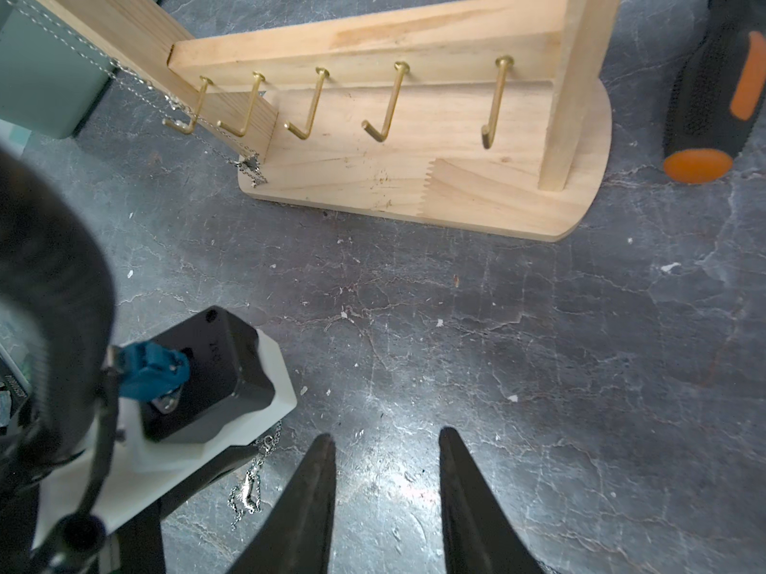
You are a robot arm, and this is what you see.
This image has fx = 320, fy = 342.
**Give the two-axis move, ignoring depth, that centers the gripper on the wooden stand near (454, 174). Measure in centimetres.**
Right 4.1 cm and up 5.3 cm

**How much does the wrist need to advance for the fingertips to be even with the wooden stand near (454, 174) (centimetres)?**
About 13.6 cm

